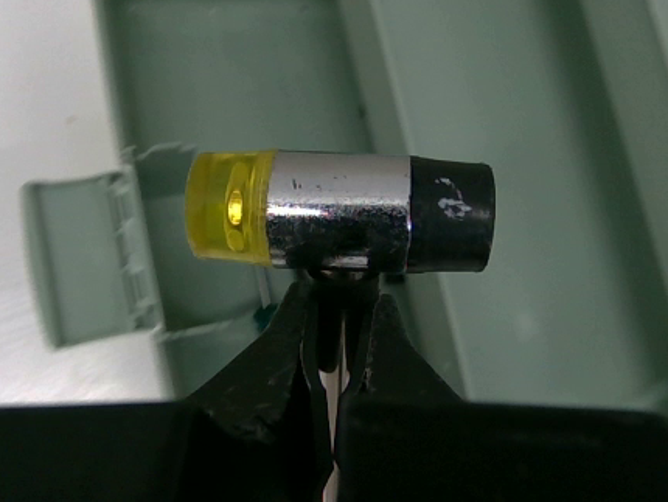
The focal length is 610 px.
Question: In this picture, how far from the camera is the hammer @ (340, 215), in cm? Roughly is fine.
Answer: 12 cm or so.

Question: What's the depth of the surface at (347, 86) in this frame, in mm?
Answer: 492 mm.

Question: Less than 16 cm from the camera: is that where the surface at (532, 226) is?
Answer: No.

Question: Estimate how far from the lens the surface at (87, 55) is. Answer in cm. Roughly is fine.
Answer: The camera is 45 cm from the surface at (87, 55).

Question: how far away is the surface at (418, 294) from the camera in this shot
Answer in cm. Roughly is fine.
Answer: 34 cm from the camera.

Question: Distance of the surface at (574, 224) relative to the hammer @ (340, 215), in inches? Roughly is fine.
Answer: It's about 12 in.

